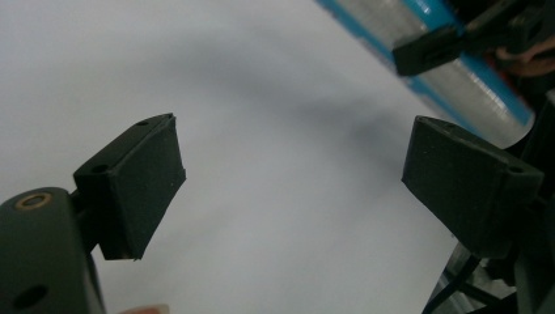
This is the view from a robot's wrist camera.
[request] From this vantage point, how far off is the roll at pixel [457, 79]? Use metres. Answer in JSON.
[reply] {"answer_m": 0.204}
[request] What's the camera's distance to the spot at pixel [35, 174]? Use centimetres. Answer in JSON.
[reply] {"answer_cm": 13.9}
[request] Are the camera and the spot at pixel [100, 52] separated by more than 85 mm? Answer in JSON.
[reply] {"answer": true}
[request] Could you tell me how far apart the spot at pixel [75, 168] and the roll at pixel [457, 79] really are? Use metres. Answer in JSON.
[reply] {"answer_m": 0.252}
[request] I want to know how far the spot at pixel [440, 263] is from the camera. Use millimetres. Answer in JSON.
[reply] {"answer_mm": 286}
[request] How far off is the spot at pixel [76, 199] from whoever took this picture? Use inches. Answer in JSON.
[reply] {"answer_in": 2.7}
